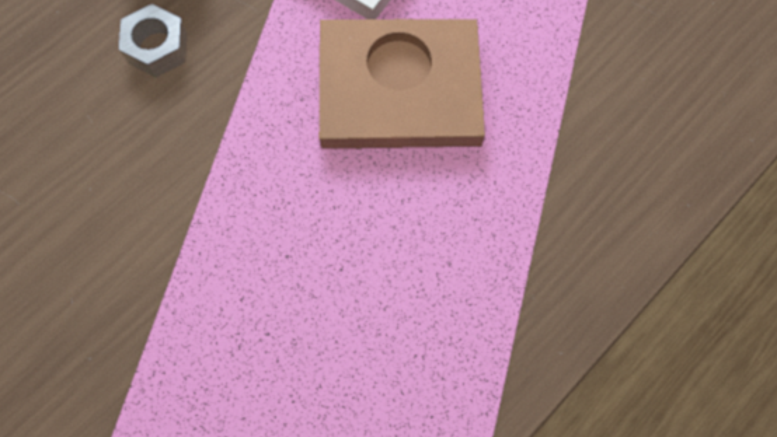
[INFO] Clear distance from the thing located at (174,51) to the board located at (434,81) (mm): 92
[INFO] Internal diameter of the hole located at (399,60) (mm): 44
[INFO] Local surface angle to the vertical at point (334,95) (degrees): 90
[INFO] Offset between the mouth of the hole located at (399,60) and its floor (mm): 13
